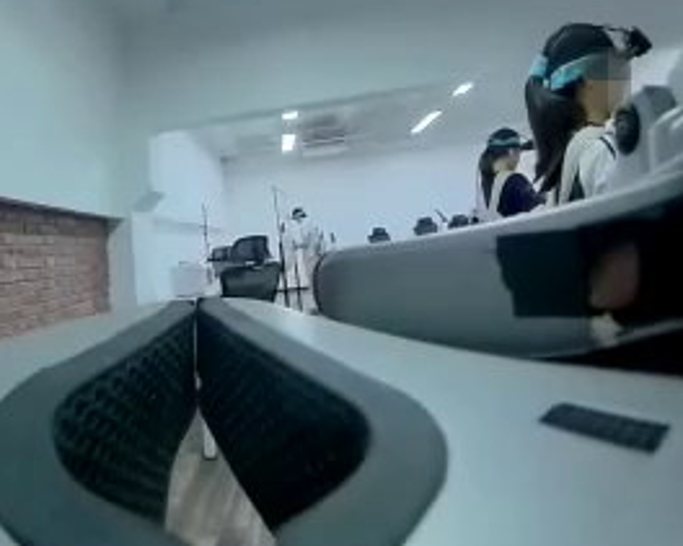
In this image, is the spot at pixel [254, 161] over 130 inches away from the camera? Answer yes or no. yes
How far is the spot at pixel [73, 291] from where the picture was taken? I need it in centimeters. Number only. 194.5
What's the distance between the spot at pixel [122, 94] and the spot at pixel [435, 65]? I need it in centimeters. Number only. 237.1
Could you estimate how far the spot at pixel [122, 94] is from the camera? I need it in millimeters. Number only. 2309
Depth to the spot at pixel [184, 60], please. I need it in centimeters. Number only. 237.4
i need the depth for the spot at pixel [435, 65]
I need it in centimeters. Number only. 270.6
